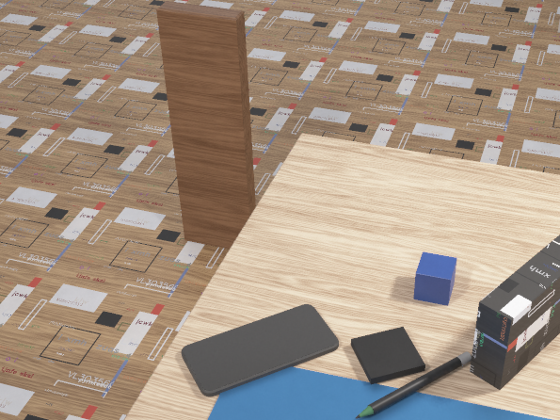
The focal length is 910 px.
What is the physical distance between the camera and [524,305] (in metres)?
0.83

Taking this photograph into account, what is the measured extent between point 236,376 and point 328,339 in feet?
0.34

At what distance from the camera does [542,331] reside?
2.931 ft

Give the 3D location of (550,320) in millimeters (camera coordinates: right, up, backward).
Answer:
(269, -110, -895)

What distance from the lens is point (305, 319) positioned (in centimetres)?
95.4

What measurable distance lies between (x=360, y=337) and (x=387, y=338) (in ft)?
0.09

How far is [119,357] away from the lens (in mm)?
2064

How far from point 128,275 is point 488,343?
1.55 m

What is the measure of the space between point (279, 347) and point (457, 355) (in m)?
0.18

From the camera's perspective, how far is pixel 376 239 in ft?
3.51

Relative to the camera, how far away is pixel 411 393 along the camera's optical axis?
86.9 cm

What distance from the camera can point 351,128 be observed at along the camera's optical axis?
9.249 ft

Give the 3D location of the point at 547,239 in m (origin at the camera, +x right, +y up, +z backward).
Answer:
(0.314, -0.035, -1.060)

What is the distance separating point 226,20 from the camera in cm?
196.5

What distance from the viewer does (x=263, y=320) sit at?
0.95 m

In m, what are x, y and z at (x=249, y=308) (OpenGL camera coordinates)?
(-0.032, -0.106, -0.983)
